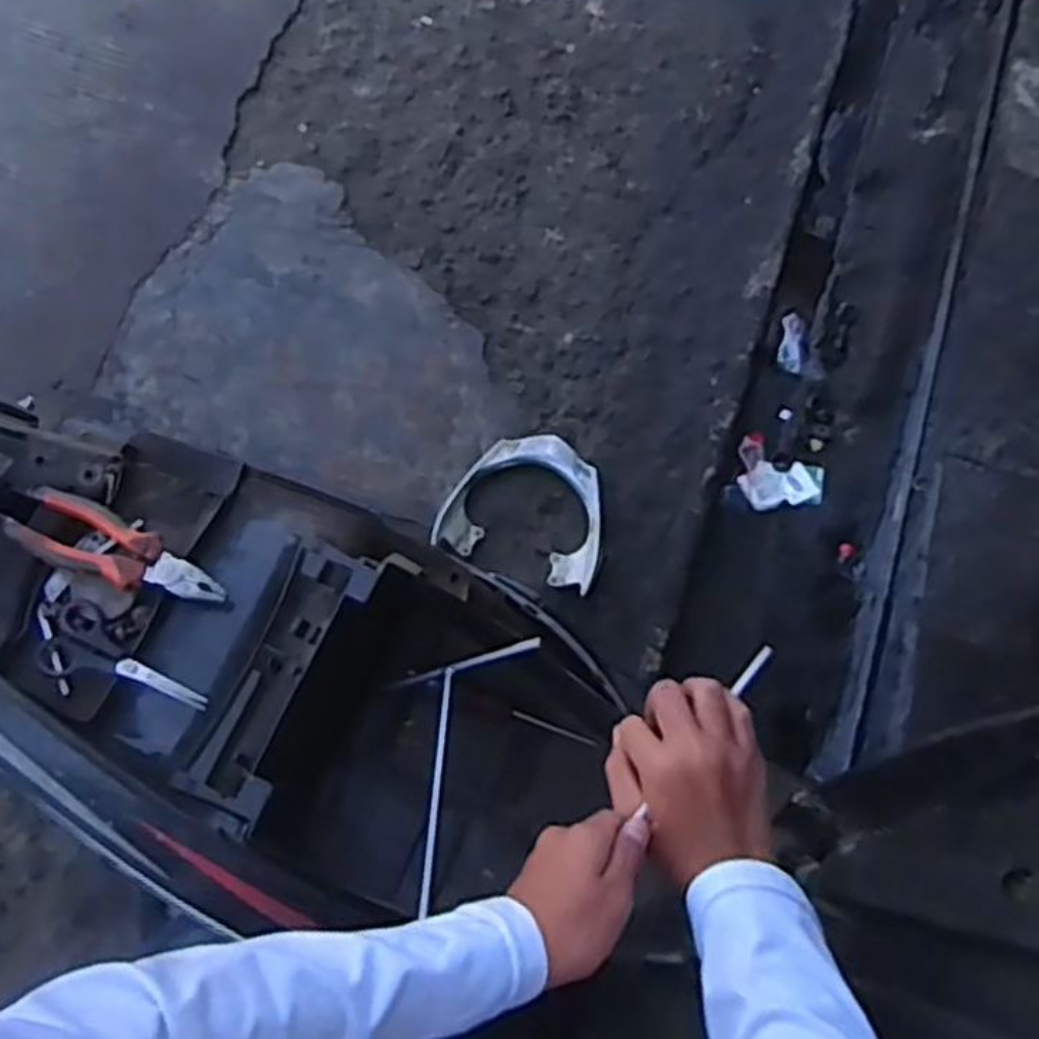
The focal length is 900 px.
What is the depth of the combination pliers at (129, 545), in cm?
71.9
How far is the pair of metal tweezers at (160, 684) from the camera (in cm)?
70.5
